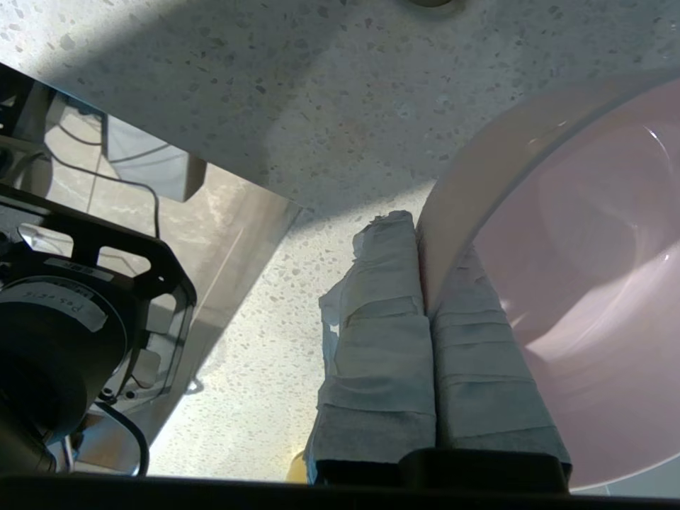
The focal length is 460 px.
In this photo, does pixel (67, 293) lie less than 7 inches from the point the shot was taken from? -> no
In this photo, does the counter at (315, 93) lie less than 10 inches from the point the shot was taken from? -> yes
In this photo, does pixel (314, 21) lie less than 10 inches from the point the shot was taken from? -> yes
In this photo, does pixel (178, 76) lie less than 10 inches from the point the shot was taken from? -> yes
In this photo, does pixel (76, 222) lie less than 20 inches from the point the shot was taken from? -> yes
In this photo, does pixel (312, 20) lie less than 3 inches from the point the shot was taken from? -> no
